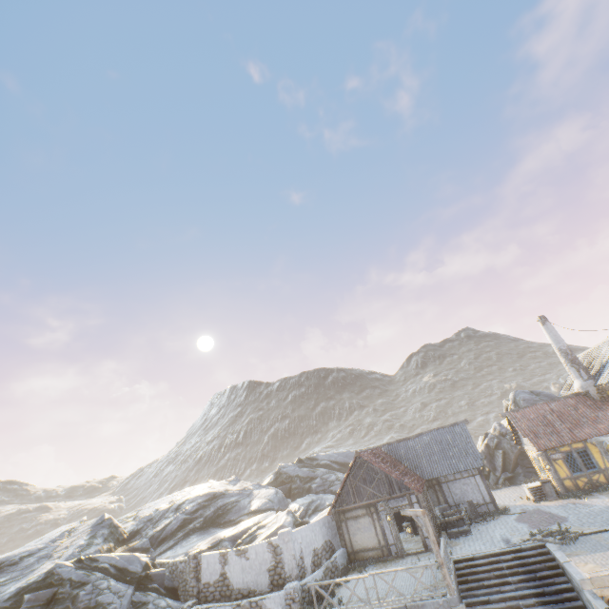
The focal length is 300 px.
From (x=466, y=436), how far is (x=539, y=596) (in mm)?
11429

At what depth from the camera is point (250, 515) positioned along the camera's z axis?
90.7 ft

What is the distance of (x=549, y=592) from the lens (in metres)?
12.9

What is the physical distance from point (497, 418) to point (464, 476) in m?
54.0

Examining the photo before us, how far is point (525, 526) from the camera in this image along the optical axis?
17.3 m

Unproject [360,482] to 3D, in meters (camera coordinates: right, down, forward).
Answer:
(3.66, 11.72, 20.00)

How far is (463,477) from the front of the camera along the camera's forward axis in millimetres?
22484

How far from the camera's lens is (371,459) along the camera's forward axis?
20031 millimetres

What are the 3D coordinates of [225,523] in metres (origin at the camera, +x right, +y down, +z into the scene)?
(-6.94, 19.40, 26.94)

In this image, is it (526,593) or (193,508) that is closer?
(526,593)

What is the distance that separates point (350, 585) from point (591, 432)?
61.9 feet

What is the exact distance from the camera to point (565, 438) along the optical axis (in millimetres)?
21297

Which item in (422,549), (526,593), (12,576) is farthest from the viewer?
(12,576)

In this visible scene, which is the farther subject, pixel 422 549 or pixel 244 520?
pixel 244 520

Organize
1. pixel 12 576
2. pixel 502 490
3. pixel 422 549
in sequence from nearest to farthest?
pixel 422 549, pixel 12 576, pixel 502 490

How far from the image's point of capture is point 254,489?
107 feet

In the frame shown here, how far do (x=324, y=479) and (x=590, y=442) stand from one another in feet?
83.9

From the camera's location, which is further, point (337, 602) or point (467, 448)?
point (467, 448)

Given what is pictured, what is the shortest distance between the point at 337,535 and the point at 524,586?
10292mm

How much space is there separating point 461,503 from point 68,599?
24149 millimetres

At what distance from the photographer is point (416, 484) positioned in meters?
19.2

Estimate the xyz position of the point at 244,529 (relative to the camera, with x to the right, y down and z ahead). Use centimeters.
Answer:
(-476, 1771, 2397)

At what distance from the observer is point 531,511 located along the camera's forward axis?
64.0ft
